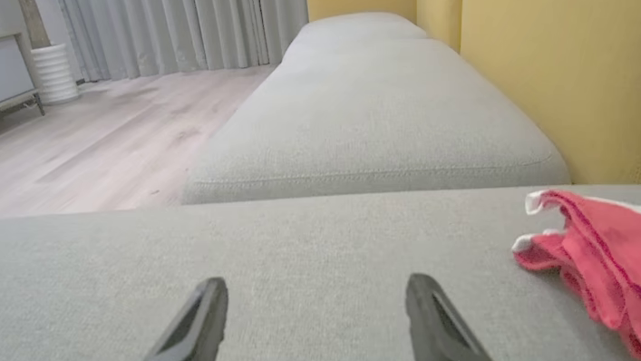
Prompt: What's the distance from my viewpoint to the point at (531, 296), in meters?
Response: Somewhere near 0.267 m.

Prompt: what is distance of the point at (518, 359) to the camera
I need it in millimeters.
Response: Around 221 mm.

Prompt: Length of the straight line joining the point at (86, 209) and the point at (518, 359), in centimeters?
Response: Just about 148.3 cm.

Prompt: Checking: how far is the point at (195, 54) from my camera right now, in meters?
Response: The point at (195, 54) sits about 3.808 m away.

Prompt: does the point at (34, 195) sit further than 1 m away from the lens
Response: yes

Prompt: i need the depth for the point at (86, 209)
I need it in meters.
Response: The point at (86, 209) sits about 1.428 m away.

